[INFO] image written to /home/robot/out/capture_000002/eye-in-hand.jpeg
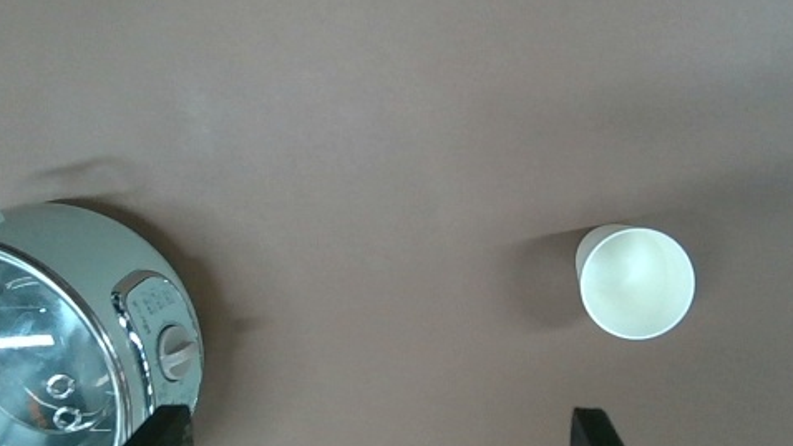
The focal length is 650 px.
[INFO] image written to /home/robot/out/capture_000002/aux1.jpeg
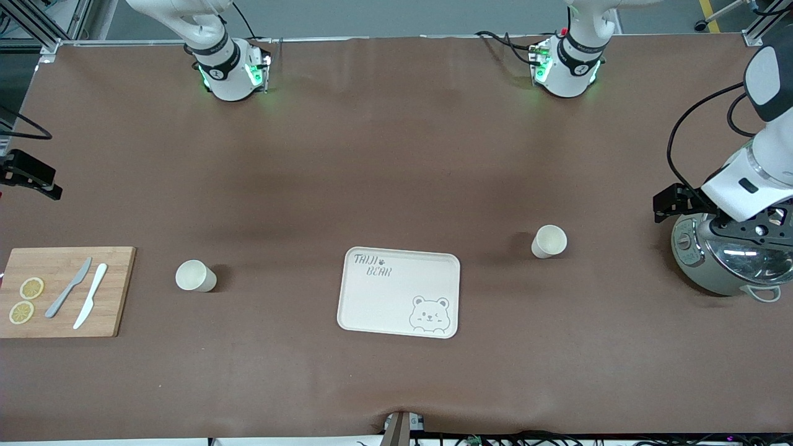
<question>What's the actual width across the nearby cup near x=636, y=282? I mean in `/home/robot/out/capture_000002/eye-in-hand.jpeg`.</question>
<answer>Approximately 81 mm</answer>
